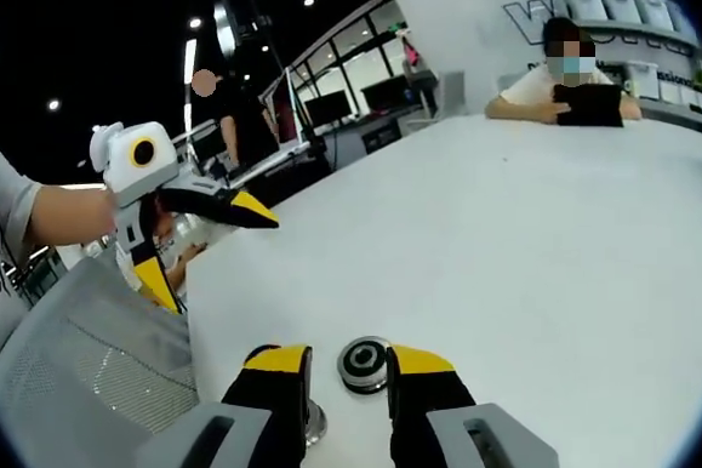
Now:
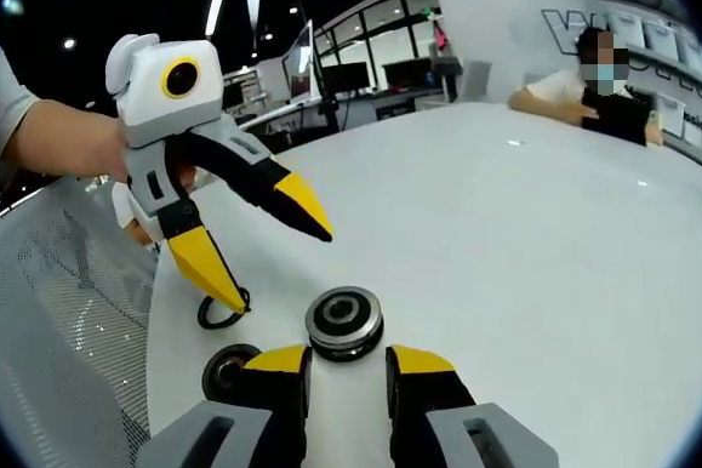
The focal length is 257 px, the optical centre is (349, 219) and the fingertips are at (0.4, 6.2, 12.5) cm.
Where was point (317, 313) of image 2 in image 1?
[345, 360]
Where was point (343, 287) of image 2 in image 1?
[365, 337]
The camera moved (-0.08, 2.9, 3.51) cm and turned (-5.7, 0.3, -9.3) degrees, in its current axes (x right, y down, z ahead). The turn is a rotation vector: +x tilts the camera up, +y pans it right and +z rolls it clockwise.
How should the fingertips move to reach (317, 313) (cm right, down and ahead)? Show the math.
Same point in image 1: (345, 360)
Lens distortion: too large to triangulate
Depth ≈ 13.4 cm
Right of the camera ≈ -1.8 cm
Down from the camera ≈ 5.2 cm
From the fingertips = (right, down, depth) - fingertips = (-1.8, 5.2, 13.4) - (0.4, 6.2, 12.5) = (-2.2, -1.0, 0.9) cm
Between the fingers? maybe
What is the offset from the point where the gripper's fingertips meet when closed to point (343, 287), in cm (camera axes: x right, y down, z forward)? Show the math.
Same point in image 1: (365, 337)
Lens distortion: too large to triangulate
Depth ≈ 14.7 cm
Right of the camera = (x - centre x) * depth / focal length = (343 - 349) * 14.7 / 257 = -0.3 cm
Down from the camera = (y - centre y) * depth / focal length = (287 - 219) * 14.7 / 257 = 3.9 cm
From the fingertips = (right, down, depth) - fingertips = (-0.3, 3.9, 14.7) - (0.4, 6.2, 12.5) = (-0.7, -2.3, 2.2) cm
Between the fingers? no
